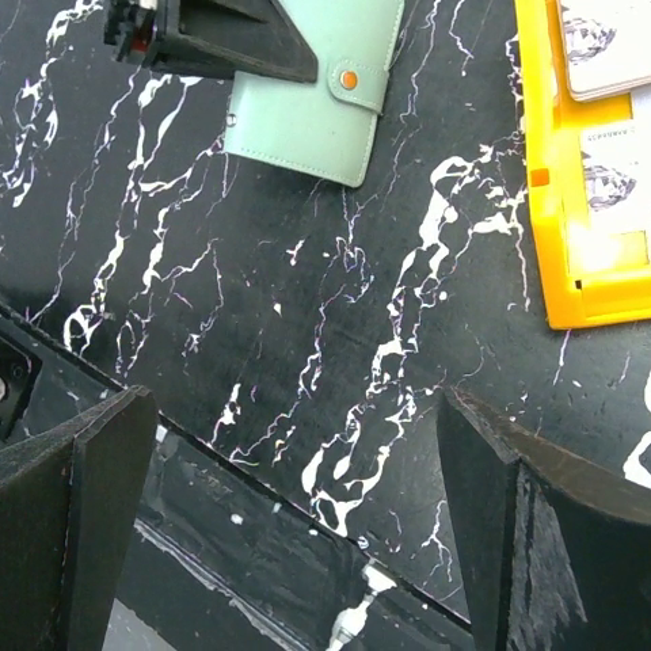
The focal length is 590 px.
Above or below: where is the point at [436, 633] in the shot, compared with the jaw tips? Below.
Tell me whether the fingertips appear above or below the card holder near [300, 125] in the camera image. Below.
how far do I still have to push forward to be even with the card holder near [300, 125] Approx. 7.8 in.
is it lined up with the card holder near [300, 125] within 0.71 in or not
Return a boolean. false
